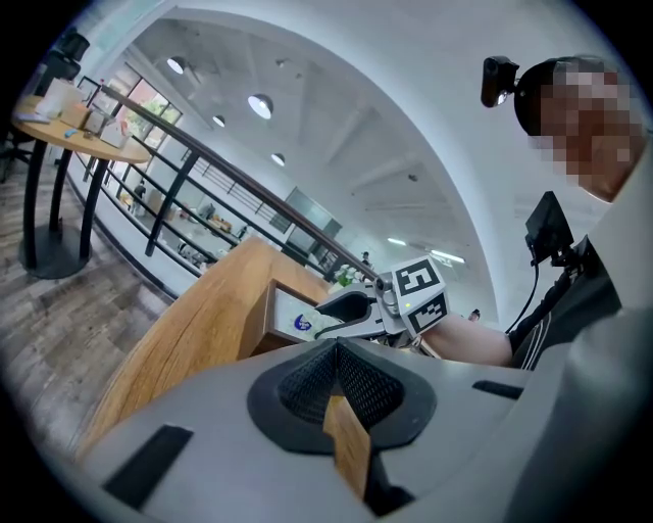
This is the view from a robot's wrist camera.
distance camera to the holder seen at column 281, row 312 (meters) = 0.21
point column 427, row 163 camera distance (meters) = 1.32
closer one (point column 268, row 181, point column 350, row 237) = point column 268, row 181
